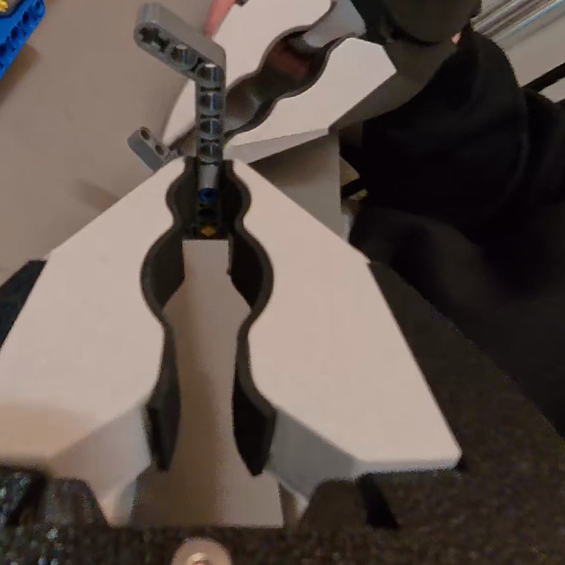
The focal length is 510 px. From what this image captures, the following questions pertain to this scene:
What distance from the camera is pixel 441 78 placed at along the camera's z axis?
330 mm

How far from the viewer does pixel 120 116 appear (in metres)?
0.193

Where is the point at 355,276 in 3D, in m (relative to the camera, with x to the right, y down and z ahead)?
(0.012, -0.002, 0.097)

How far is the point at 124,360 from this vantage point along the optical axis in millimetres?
76

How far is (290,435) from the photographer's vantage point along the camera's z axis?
0.072m

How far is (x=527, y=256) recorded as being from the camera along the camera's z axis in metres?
0.325

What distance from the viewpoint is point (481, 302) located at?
1.021 ft

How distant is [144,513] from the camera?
15.0cm

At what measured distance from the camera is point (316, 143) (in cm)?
31.8

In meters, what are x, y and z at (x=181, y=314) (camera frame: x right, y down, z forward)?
(-0.038, 0.010, 0.185)

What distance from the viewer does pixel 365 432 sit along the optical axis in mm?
73
